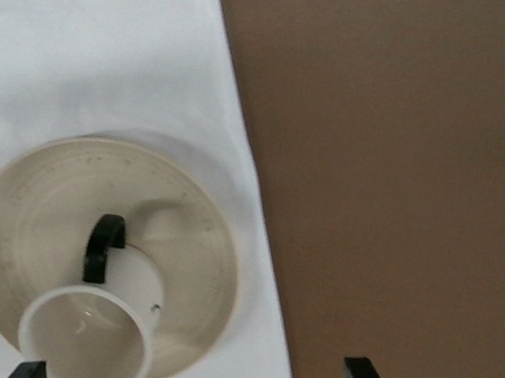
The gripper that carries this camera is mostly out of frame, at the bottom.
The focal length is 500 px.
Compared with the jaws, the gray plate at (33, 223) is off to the left.
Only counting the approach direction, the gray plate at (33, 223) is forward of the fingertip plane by 268 mm.
